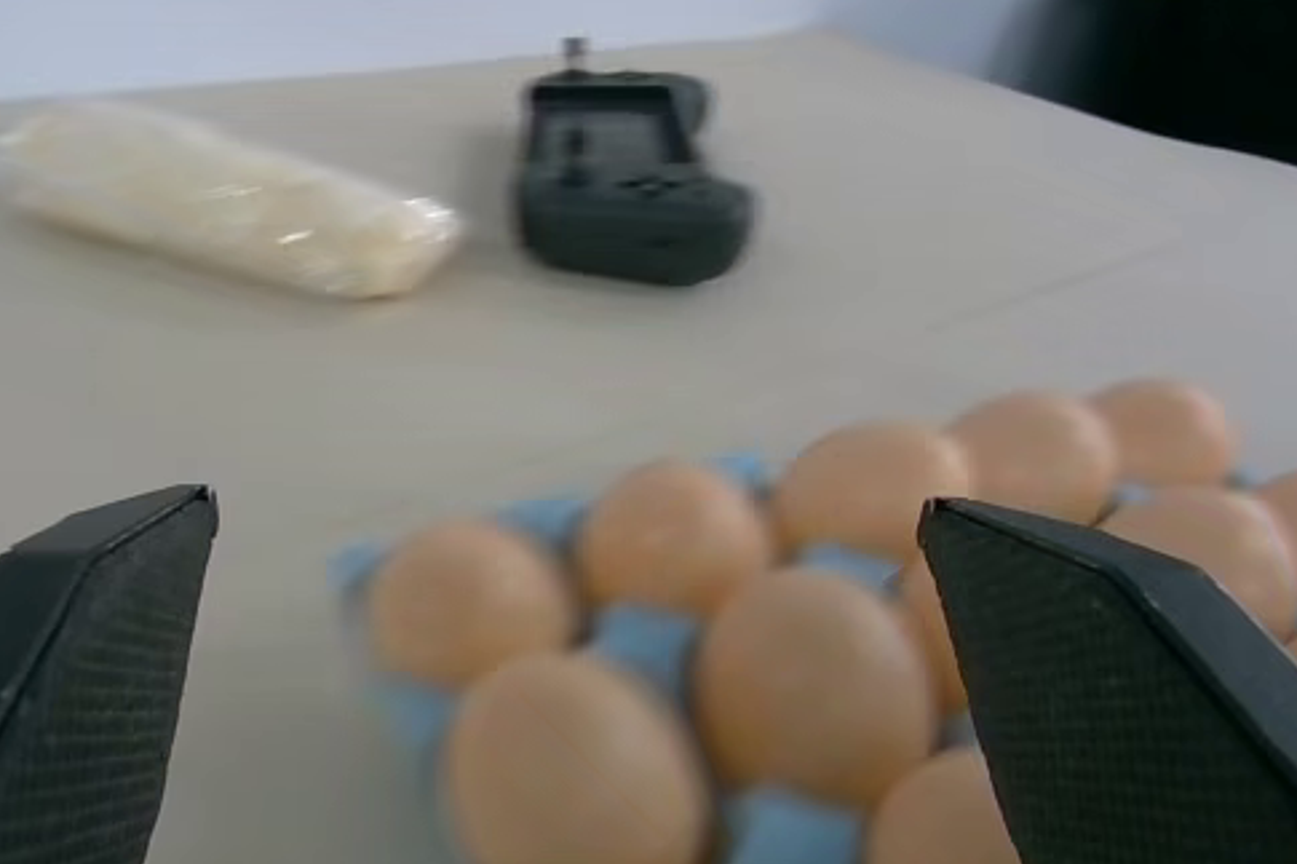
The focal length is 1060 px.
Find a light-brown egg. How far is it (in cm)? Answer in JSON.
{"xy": [814, 699], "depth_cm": 16.7}
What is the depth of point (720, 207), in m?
0.392
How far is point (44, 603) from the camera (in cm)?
7.0
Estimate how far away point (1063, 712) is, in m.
0.078
